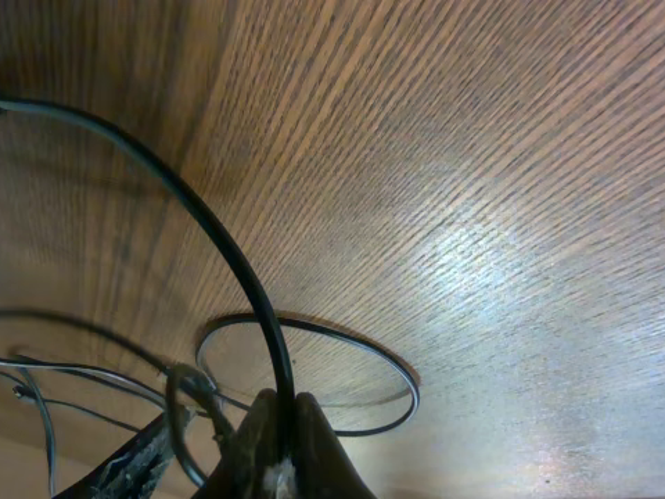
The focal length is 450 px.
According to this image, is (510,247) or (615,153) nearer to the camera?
(615,153)

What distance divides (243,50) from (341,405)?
21.5 centimetres

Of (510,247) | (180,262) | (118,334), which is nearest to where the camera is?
(510,247)

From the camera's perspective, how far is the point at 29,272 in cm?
21.1

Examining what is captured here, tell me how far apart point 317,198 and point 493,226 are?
0.049 metres

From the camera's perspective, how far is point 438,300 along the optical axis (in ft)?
0.520

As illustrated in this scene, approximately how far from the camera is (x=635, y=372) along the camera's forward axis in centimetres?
16.9

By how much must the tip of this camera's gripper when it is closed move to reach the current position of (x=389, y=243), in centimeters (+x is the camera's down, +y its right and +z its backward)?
(-3.6, 2.6, -4.5)

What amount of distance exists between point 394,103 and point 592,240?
6.5 centimetres

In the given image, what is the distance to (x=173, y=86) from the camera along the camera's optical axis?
108 millimetres

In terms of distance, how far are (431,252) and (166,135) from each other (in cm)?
8.4

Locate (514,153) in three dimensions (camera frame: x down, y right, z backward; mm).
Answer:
(-22, 41, -106)

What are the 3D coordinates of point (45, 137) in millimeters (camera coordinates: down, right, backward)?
(-35, -89, -131)

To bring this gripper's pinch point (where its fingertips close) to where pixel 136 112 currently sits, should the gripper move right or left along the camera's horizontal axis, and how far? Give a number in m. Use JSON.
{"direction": "left", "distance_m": 0.044}

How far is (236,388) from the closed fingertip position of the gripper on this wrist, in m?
0.202

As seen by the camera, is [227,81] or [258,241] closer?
[227,81]

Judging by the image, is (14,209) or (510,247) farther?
(14,209)

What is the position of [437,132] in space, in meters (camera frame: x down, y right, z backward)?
(-0.027, 0.024, -0.105)

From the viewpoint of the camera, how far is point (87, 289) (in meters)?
0.211

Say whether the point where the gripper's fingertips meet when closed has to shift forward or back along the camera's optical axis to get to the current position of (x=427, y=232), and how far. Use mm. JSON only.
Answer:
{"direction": "forward", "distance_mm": 38}

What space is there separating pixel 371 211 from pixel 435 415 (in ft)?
0.515

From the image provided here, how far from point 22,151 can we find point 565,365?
0.207 meters

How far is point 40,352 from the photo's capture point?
319 mm

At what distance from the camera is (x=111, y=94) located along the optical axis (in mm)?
113

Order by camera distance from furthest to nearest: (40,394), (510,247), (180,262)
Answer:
1. (40,394)
2. (180,262)
3. (510,247)

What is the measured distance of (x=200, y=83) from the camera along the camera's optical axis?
10.6cm

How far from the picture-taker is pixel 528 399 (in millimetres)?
207
